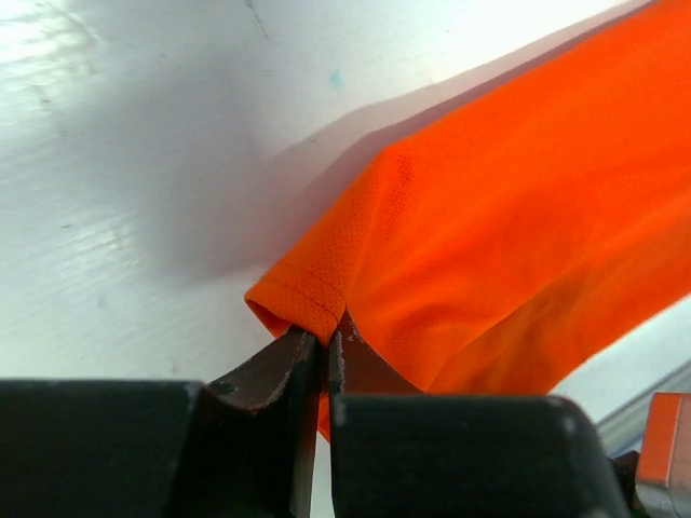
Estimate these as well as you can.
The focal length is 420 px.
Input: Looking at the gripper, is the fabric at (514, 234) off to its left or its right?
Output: Right
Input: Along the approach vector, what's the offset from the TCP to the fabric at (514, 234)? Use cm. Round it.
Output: 6 cm
